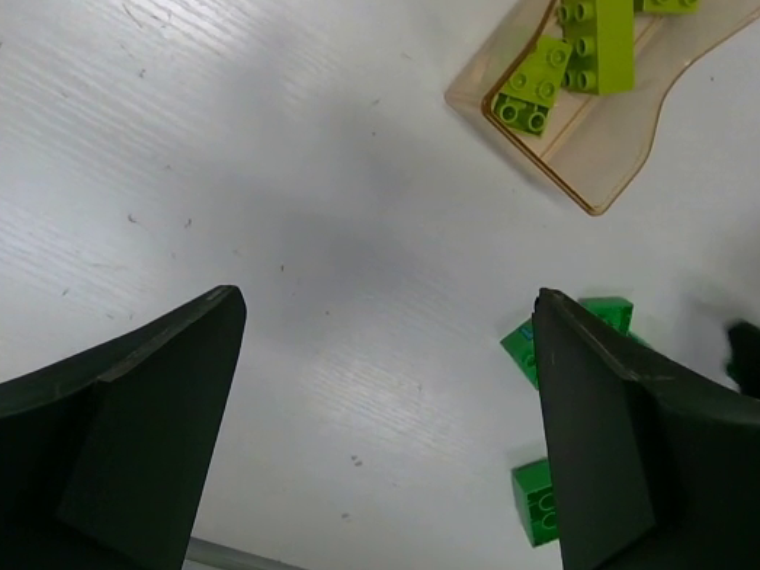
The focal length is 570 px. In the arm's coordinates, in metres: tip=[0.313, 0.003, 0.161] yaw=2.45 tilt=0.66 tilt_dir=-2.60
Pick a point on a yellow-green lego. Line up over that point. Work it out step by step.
Yellow-green lego: at (523, 102)
Going straight down, the gripper lands at: (313, 195)
Error right in the image: about 0.105 m
Error up in the image: about 0.048 m
Image right, in the arm's axes = (cos(yaw), sin(yaw)) = (cos(2.45), sin(2.45)) = (-0.770, 0.638)
Image up, in the arm's axes = (-sin(yaw), cos(yaw)) = (-0.638, -0.770)
Move = error right * image right + error up * image up = 0.105 * (-0.770, 0.638) + 0.048 * (-0.638, -0.770) = (-0.111, 0.030) m
Target = tip + move = (0.313, 0.003) + (-0.111, 0.030) = (0.202, 0.033) m
Length of the move = sqrt((-0.111)^2 + 0.030^2) = 0.115 m
Lined up before moving (within 0.02 m)? 0.115 >= 0.02, so no
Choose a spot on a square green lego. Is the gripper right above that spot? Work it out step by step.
Square green lego: at (518, 342)
Going straight down, the gripper lands at: (313, 195)
Error right in the image: about 0.116 m
Error up in the image: about -0.090 m
Image right, in the arm's axes = (cos(yaw), sin(yaw)) = (cos(2.45), sin(2.45)) = (-0.770, 0.638)
Image up, in the arm's axes = (-sin(yaw), cos(yaw)) = (-0.638, -0.770)
Move = error right * image right + error up * image up = 0.116 * (-0.770, 0.638) + (-0.090) * (-0.638, -0.770) = (-0.032, 0.143) m
Target = tip + move = (0.313, 0.003) + (-0.032, 0.143) = (0.281, 0.146) m
Length of the move = sqrt((-0.032)^2 + 0.143^2) = 0.147 m
Lined up (within 0.02 m)? 0.147 >= 0.02, so no
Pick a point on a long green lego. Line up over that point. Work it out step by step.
Long green lego: at (595, 13)
Going straight down, the gripper lands at: (313, 195)
Error right in the image: about 0.128 m
Error up in the image: about 0.088 m
Image right, in the arm's axes = (cos(yaw), sin(yaw)) = (cos(2.45), sin(2.45)) = (-0.770, 0.638)
Image up, in the arm's axes = (-sin(yaw), cos(yaw)) = (-0.638, -0.770)
Move = error right * image right + error up * image up = 0.128 * (-0.770, 0.638) + 0.088 * (-0.638, -0.770) = (-0.155, 0.014) m
Target = tip + move = (0.313, 0.003) + (-0.155, 0.014) = (0.158, 0.017) m
Length of the move = sqrt((-0.155)^2 + 0.014^2) = 0.156 m
Lined up before moving (within 0.02 m)? 0.156 >= 0.02, so no
